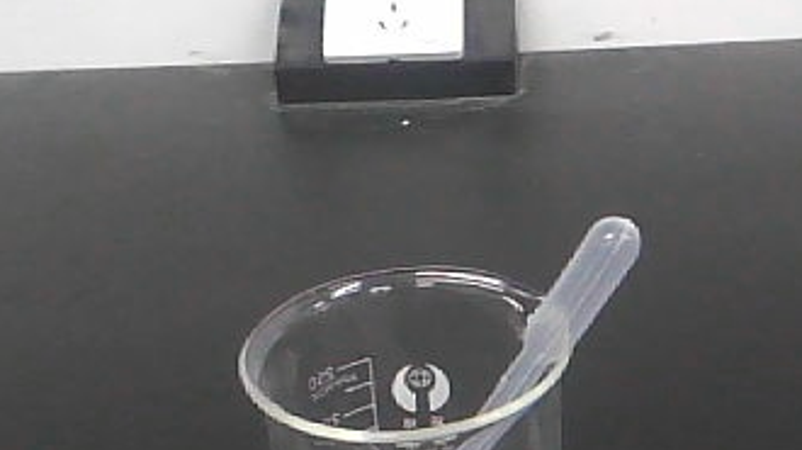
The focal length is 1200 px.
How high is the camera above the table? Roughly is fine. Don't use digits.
Nine inches.
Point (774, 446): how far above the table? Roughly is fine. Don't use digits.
Zero inches.
